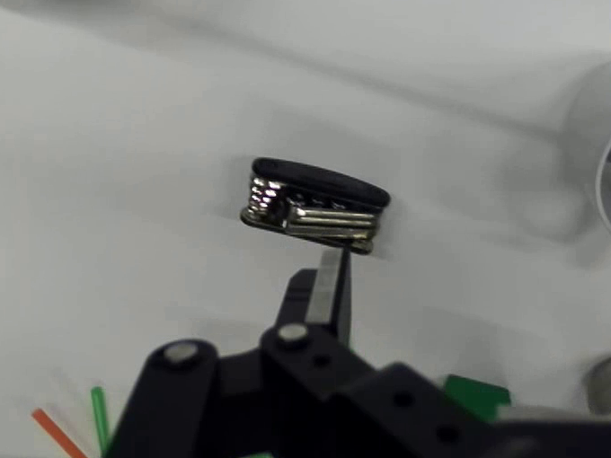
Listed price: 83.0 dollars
Tell me the distance from the viewpoint to point [97, 66]. Tell me briefly.
The camera is 37.9 cm from point [97, 66].
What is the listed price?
The listed price is 83.0 dollars.
Need depth of the black multitool at [315, 206] from the camera. Tell me briefly.
About 38.3 cm.
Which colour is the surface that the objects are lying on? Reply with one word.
White
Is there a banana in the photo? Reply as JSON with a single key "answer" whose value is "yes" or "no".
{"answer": "no"}
Straight-line distance, point [175, 16] to the black multitool at [315, 206]? Tell me briefly.
The distance is about 13.5 cm.
For this photo, is point [153, 106] or point [583, 72] closer to the camera? Tell me briefly.
Closer: point [583, 72]
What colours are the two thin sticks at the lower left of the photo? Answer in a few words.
Orange and green
